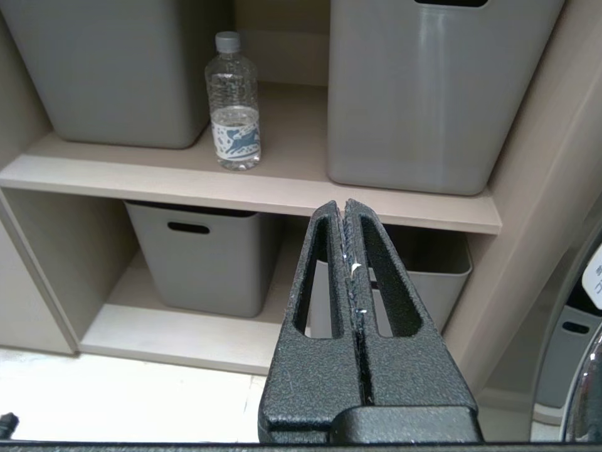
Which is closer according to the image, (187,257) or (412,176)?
(412,176)

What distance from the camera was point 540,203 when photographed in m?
0.447

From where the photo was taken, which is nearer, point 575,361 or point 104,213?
point 575,361

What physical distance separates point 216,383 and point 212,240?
304mm

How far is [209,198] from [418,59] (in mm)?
323

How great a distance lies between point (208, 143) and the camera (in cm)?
66.5

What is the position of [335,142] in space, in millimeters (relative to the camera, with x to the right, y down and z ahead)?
(46, -114, 541)

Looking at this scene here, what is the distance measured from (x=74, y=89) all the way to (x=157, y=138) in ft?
0.429

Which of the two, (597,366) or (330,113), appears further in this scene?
(330,113)

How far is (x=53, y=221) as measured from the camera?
70.1 centimetres

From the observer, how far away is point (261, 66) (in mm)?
878

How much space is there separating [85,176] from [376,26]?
17.77 inches

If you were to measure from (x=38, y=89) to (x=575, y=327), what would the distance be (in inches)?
29.19

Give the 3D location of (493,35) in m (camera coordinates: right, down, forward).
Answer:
(0.206, -0.205, 0.419)

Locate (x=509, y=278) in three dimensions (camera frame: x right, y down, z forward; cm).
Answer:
(27.8, 7.0, 52.4)

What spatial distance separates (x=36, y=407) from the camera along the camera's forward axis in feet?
2.483

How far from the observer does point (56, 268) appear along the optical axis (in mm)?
722

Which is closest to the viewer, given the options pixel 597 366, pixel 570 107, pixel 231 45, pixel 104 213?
pixel 597 366

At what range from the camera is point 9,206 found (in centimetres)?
59.9

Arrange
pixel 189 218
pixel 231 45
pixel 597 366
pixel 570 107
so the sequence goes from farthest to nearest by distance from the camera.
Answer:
1. pixel 189 218
2. pixel 231 45
3. pixel 570 107
4. pixel 597 366

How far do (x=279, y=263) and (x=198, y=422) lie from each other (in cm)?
39.4

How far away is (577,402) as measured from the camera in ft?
1.075

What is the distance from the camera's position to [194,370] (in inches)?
32.56
